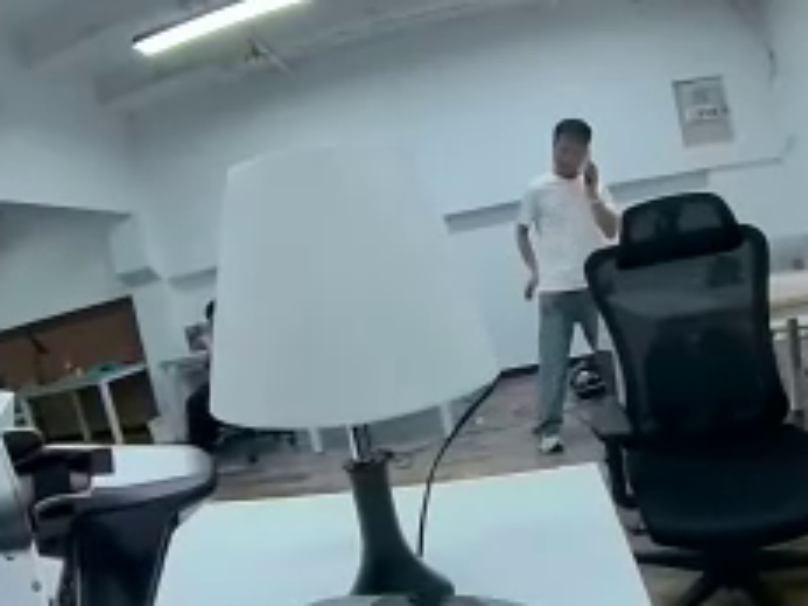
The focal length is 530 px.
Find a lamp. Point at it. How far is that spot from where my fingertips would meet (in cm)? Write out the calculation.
Where the fingertips would meet: pixel (398, 584), depth ≈ 10.7 cm
Lamp: pixel (344, 292), depth ≈ 32.3 cm
Ahead = object depth − fingertip depth = 32.3 − 10.7 = 21.6 cm
Right of the fingertips ≈ -4.6 cm
Down from the fingertips ≈ -7.9 cm
Distance = √(ahead² + right² + down²) = √(21.6² + (-4.6)² + (-7.9)²) = 23.5 cm
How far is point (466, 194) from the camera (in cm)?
424.1
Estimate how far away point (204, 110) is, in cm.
439.1
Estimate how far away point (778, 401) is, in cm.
131.6
